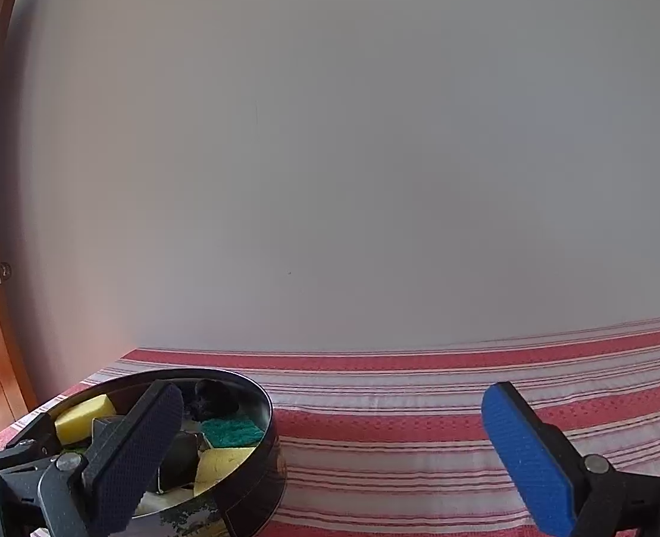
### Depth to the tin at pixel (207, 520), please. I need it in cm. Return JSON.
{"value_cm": 17.7}

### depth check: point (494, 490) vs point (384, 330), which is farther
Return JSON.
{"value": "point (384, 330)"}

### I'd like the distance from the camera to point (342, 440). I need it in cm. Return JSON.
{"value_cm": 33.4}

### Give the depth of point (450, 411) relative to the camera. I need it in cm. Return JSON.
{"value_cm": 36.1}

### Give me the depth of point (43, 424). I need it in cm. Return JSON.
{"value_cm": 24.5}

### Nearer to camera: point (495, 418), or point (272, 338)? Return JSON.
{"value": "point (495, 418)"}

